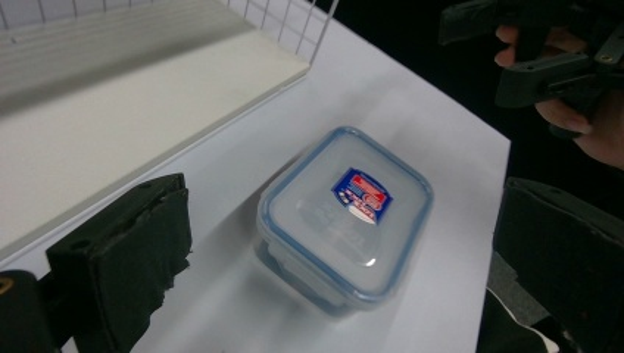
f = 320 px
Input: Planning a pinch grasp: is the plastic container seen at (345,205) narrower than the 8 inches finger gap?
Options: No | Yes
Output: Yes
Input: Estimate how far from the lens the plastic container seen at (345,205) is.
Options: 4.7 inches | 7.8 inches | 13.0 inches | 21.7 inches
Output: 7.8 inches
